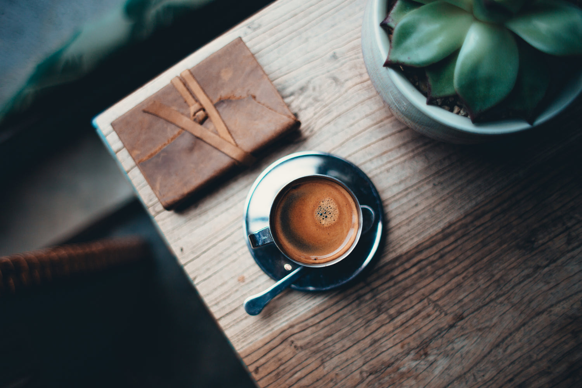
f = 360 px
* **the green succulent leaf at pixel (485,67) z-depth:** 20 cm
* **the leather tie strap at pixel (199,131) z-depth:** 30 cm
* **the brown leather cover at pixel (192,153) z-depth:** 30 cm
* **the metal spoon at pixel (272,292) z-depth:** 29 cm
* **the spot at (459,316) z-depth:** 31 cm
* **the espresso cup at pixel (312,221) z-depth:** 30 cm
